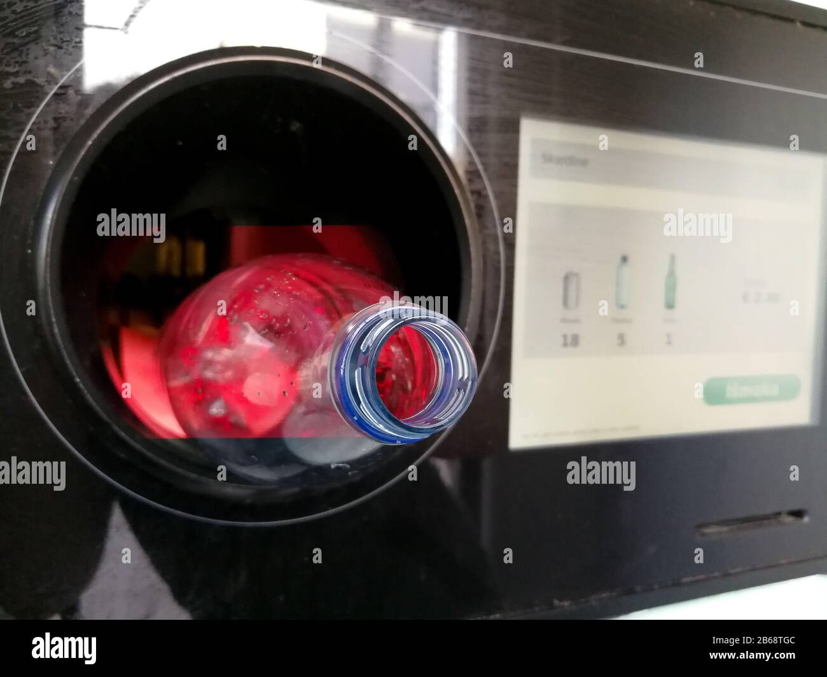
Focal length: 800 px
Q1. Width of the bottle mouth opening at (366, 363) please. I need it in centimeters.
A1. 3.2 centimeters.

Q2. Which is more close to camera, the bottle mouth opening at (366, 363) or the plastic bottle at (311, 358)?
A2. The bottle mouth opening.

